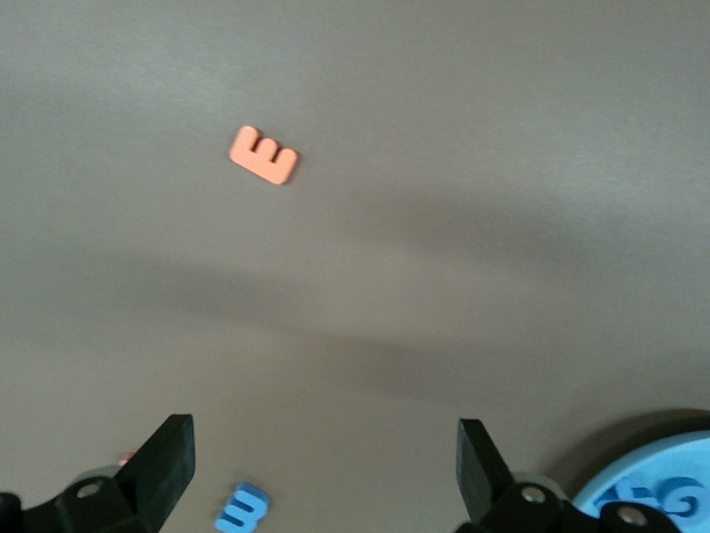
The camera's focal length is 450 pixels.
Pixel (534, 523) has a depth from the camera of 9 cm.
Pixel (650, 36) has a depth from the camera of 23 cm.
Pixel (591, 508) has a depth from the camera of 28 cm.
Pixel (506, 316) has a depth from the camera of 27 cm.
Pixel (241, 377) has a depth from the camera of 28 cm.
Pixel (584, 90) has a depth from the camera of 24 cm.
